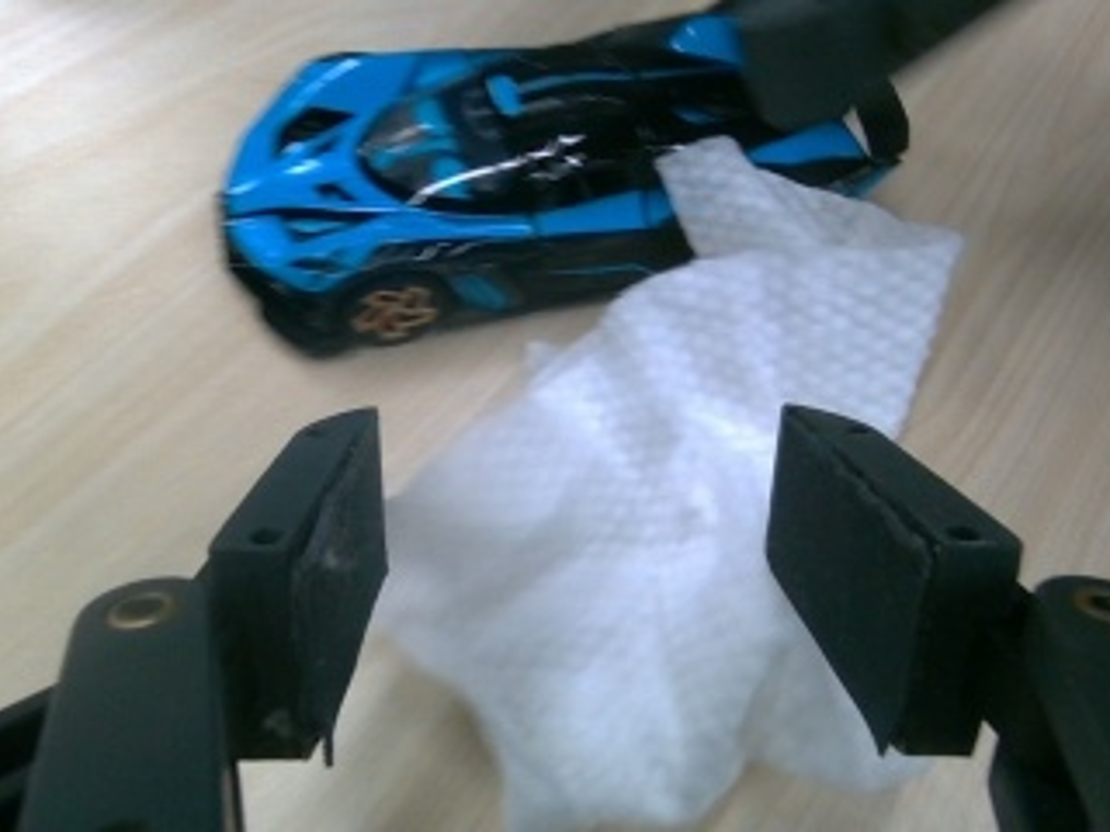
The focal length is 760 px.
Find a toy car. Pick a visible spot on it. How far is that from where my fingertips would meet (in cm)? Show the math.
Where the fingertips would meet: at (571, 466), depth ≈ 11.4 cm
Toy car: at (442, 199), depth ≈ 15.4 cm
Forward = object depth - fingertip depth = 15.4 - 11.4 = 4.0 cm
Right of the fingertips ≈ -2.3 cm
Down from the fingertips ≈ -5.2 cm
Total distance = √(forward² + right² + down²) = √(4.0² + (-2.3)² + (-5.2)²) = 7.0 cm
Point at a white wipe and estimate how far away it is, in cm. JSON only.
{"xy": [584, 601], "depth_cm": 12.4}
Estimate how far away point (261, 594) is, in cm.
6.7
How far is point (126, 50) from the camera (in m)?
0.204
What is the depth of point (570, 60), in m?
0.163
